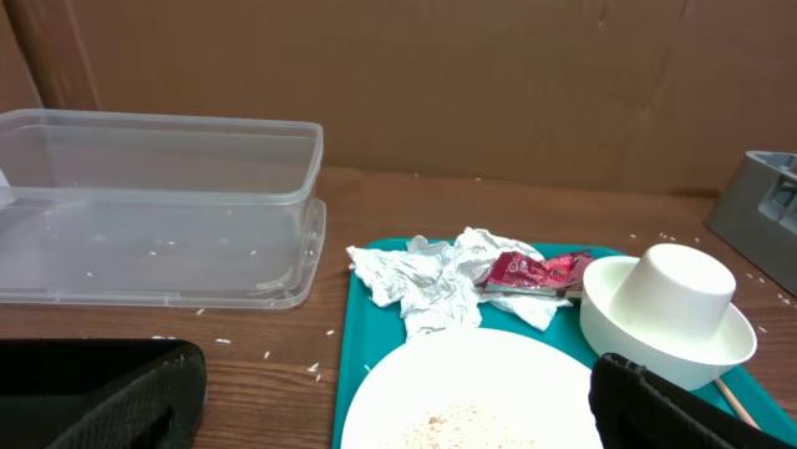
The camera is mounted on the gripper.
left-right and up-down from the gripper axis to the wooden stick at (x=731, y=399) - 9.5 in to the right, then 6.7 in down
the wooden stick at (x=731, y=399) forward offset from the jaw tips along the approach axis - 5.4 in
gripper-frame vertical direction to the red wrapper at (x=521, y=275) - down
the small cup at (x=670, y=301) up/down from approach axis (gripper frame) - 3.8 in down
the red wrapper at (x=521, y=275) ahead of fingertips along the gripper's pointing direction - 8.7 in
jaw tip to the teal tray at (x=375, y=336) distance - 9.2 in
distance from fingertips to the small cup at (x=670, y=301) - 10.4 in
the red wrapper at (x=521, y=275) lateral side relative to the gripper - right
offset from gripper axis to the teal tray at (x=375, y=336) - 0.7 in to the left, then 5.8 in down
